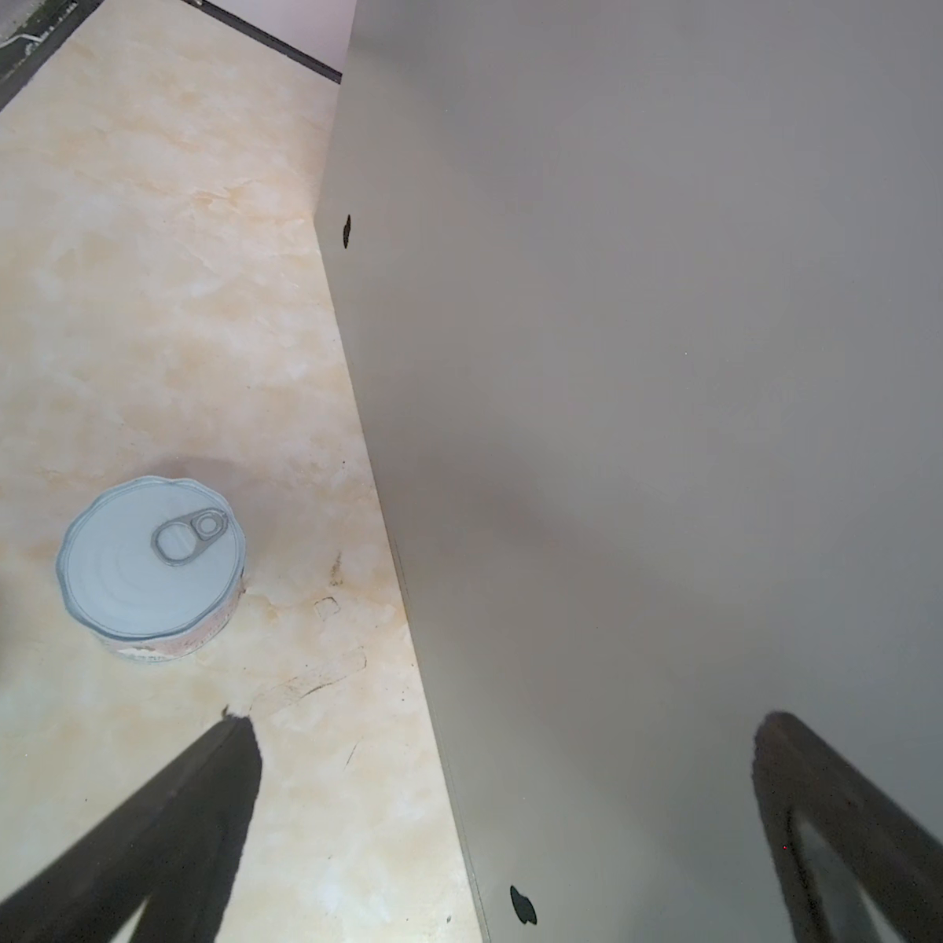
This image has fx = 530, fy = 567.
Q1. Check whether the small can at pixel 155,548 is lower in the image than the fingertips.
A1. no

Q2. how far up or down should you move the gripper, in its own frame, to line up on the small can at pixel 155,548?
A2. down by 6.1 cm

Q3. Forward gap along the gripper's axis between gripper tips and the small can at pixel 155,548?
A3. 13.9 cm

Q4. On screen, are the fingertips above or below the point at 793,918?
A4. above

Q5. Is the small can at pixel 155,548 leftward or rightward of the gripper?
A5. left

